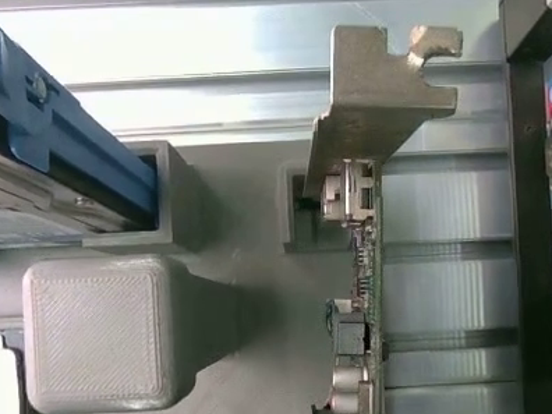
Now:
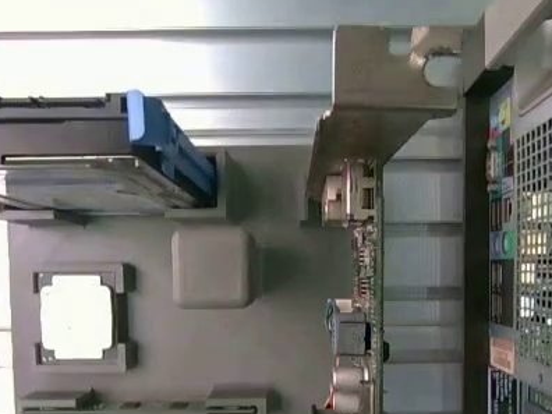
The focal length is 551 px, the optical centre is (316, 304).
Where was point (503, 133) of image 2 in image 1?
out of view
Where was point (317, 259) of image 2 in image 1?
[311, 298]
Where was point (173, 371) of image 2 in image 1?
out of view
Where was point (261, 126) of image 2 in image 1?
[226, 117]
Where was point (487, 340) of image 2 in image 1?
out of view
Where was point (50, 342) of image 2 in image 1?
out of view
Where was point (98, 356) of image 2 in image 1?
out of view
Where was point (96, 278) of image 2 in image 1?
out of view
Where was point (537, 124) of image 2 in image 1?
out of view
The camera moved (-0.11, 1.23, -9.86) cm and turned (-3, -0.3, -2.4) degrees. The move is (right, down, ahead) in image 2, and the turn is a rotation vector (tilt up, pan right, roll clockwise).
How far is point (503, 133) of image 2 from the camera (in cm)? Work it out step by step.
Match in image 1: out of view, so can't triangulate
Depth ~ 30.3 cm
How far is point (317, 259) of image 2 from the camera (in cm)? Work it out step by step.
Match in image 1: (311, 298)
Lens distortion: small
Corrected for the turn = (311, 298) rotated by (3, 0.3, 2.4) degrees = (315, 269)
Parallax in y = 269 - 259 = 10 px
Pixels from centre = 269 - 304 = -35 px
Depth = (focal length * move down - pixels from centre * move ahead) / parallax = (551 * 1.23 - (-35) * (-9.86)) / 10 = (677.73 - 345.1) / 10 = 332.63 / 10 = 33.3 cm
